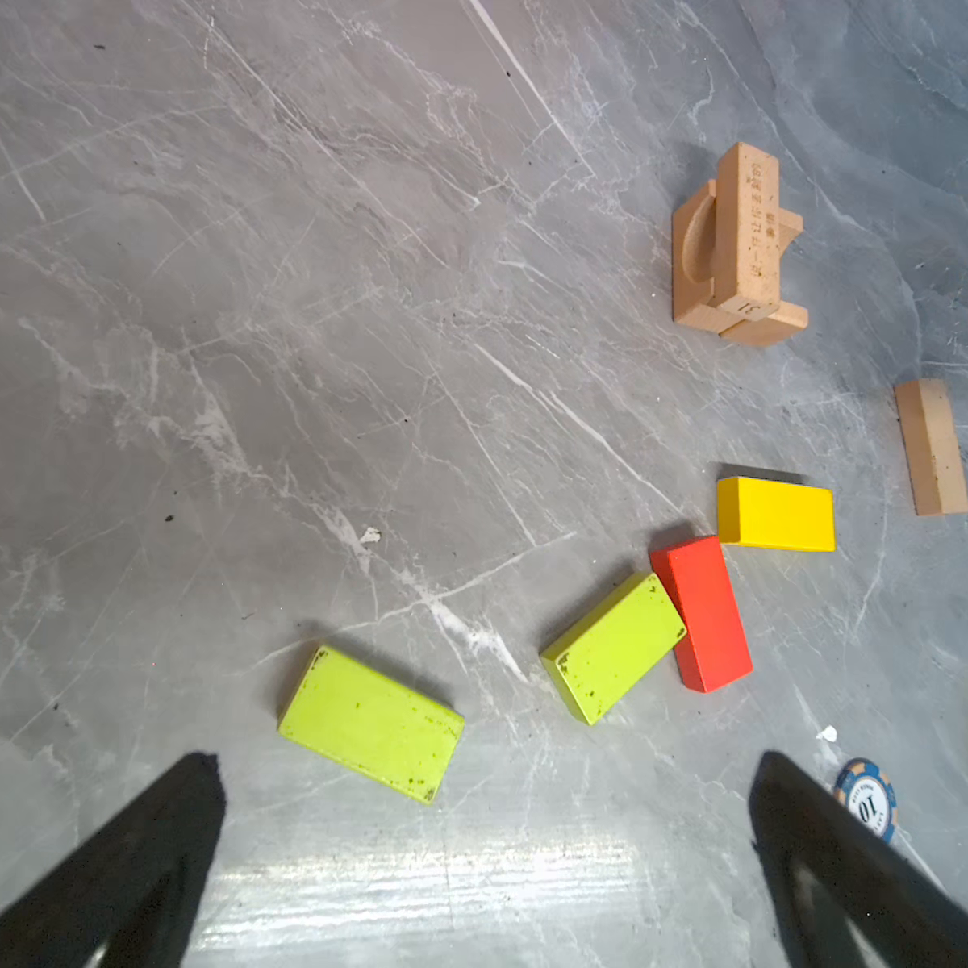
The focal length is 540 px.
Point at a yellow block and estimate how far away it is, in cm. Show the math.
Pixel: (772, 515)
Edge pixels: (773, 548), (779, 482)
Size in the image = √((779 − 773)² + (548 − 482)²) = 66 px
True size ≈ 3.1 cm
Distance = focal length × true size ÷ size in the image = 540 × 3.1 ÷ 66 = 25.4 cm
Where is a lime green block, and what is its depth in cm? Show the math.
Pixel: (363, 720)
Edge pixels: (297, 687), (447, 762)
Size in the image = √((447 − 297)² + (762 − 687)²) = 168 px
True size ≈ 5.9 cm
Distance = focal length × true size ÷ size in the image = 540 × 5.9 ÷ 168 = 19.0 cm
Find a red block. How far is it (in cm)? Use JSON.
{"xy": [691, 566], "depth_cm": 24.5}
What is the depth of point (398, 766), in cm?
19.2
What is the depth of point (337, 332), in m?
0.224
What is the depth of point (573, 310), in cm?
26.3
